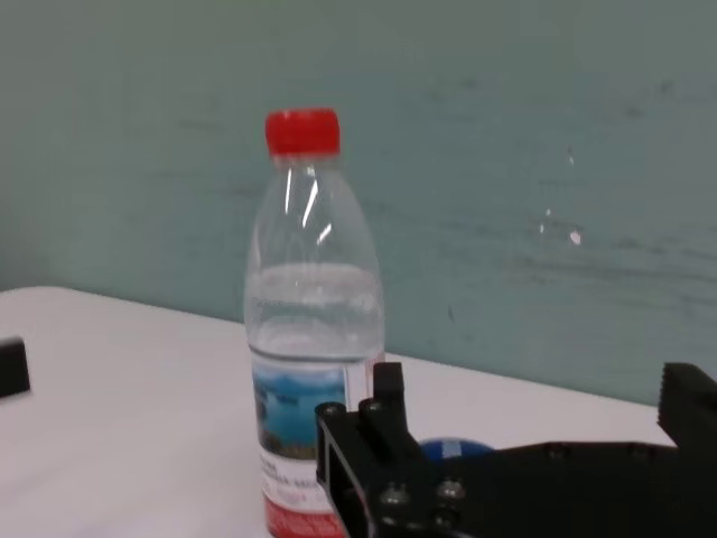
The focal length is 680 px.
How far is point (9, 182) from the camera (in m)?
0.927
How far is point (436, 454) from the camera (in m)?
0.376
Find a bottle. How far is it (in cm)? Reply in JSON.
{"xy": [313, 335], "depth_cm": 28.1}
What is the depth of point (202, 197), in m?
0.731
